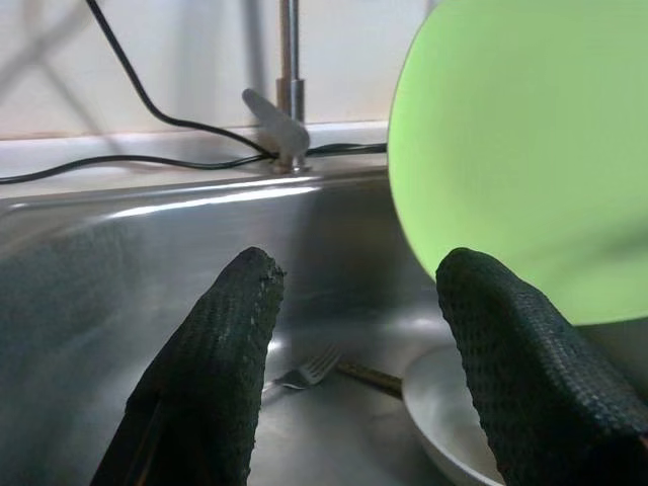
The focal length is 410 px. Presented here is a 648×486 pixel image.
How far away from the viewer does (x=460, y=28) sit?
241 mm

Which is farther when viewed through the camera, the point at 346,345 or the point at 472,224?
the point at 346,345

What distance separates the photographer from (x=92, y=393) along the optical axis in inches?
12.77

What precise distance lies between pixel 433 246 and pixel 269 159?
26.4 centimetres

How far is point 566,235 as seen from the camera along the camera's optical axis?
0.701 ft

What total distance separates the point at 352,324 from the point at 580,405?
404mm

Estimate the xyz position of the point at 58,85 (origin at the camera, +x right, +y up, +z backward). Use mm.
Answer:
(-255, 152, -385)

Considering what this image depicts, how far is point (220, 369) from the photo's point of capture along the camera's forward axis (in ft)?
0.21

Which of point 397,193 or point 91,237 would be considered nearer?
point 397,193

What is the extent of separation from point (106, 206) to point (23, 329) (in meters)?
0.11

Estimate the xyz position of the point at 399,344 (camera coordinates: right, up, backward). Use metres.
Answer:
(0.080, -0.109, -0.444)

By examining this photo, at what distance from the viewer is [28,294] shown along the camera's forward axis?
0.27 metres

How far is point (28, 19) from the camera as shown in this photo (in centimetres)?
35.8

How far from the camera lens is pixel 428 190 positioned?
0.24 metres

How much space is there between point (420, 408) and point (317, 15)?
399mm

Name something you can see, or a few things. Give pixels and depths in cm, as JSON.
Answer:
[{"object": "fork", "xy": [305, 370], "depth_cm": 41.1}]

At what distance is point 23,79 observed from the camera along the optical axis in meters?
0.38

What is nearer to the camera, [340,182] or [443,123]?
[443,123]
